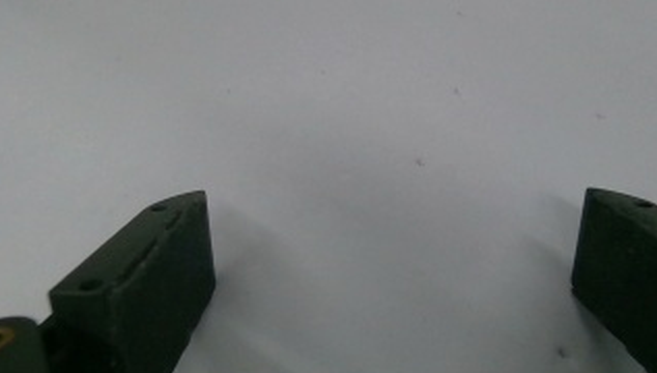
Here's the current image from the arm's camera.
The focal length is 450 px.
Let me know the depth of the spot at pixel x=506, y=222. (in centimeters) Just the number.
10.3

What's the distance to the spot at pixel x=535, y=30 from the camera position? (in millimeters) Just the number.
132

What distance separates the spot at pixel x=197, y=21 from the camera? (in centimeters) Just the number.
13.9

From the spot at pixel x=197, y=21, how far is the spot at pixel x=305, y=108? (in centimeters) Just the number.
4.8

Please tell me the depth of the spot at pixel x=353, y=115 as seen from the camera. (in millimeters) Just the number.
120

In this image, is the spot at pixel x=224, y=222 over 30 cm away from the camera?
nope

